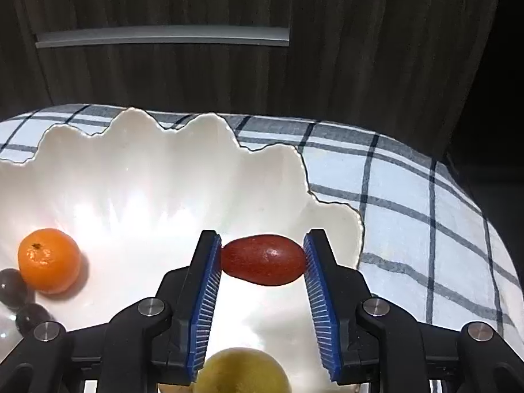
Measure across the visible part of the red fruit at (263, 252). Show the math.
Real size ~ 1.7 cm
Opposite edges: (263, 234), (263, 286)
Apparent size = 286 - 234 = 52 px
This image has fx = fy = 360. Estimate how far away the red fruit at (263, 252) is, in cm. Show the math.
Distance = focal length * real size / apparent size = 360 * 1.7 / 52 = 11.8 cm
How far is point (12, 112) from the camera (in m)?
0.825
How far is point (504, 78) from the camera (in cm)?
53.5
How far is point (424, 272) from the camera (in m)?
0.222
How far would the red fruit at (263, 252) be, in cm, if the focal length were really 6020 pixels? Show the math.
Distance = focal length * real size / apparent size = 6020 * 1.7 / 52 = 196.8 cm
